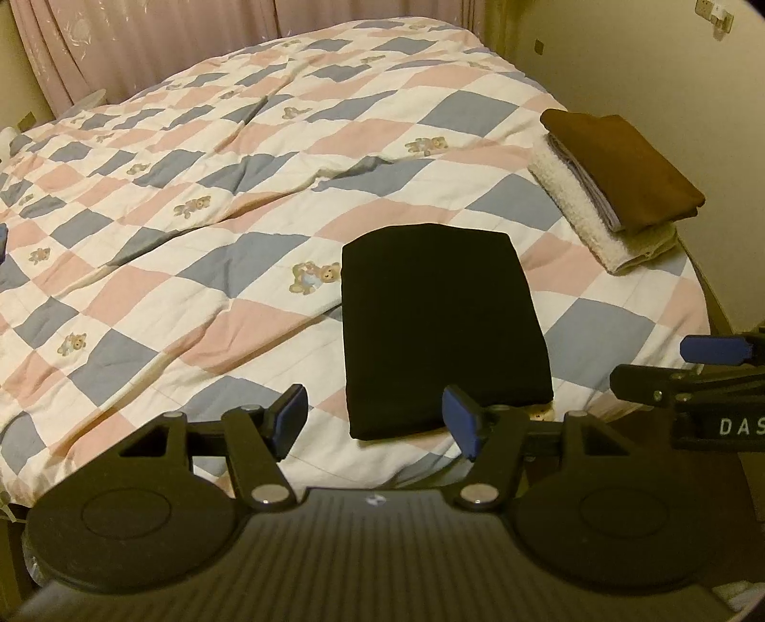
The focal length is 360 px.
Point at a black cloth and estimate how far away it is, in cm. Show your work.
Pixel: (439, 309)
Edge pixels: (343, 338), (534, 311)
Size in the image = sqrt((534 - 343)^2 + (338 - 311)^2) = 193 px
Actual size ≈ 22.9 cm
Depth = focal length * actual size / size in the image = 360 * 22.9 / 193 = 42.7 cm
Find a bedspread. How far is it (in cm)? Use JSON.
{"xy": [181, 223], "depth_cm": 58.1}
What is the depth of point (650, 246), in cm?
44.1
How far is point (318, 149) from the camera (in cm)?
65.8
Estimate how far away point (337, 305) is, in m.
0.47
